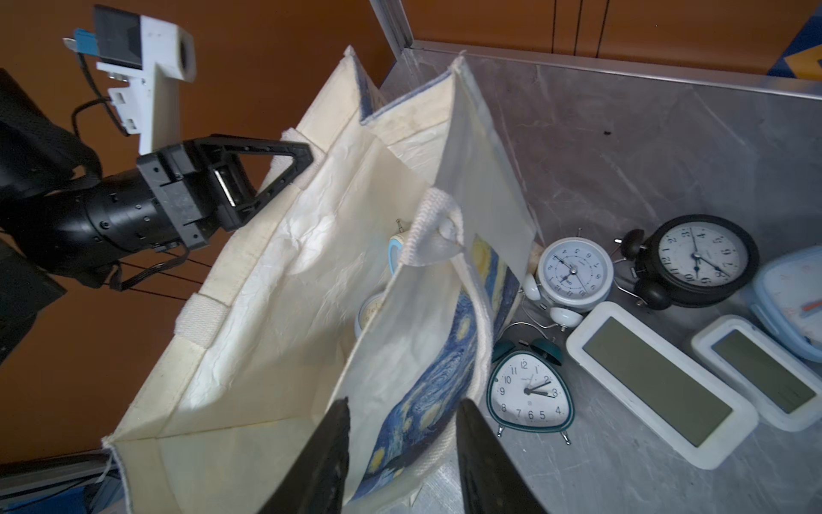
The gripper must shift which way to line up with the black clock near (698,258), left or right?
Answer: Looks like right.
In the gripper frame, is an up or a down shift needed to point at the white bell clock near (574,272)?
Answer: The gripper should go down.
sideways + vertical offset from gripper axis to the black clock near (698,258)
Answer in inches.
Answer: The alignment correction needed for the black clock near (698,258) in gripper coordinates is 12.1 inches right and 2.1 inches down.
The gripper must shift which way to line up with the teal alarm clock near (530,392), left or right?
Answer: Looks like right.
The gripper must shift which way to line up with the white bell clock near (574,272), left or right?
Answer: Looks like right.
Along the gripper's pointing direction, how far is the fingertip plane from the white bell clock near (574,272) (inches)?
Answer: 9.0 inches ahead.
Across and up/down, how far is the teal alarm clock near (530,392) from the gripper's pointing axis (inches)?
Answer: It's 5.4 inches right and 7.1 inches down in the gripper's frame.
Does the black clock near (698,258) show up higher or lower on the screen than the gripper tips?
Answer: In the photo, the black clock near (698,258) appears higher than the gripper tips.
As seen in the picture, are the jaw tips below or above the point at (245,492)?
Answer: The jaw tips appear above the point at (245,492) in the picture.
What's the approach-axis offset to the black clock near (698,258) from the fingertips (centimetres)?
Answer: Roughly 20.6 centimetres.
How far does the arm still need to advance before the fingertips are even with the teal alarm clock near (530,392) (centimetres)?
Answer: About 15.5 centimetres along the axis.
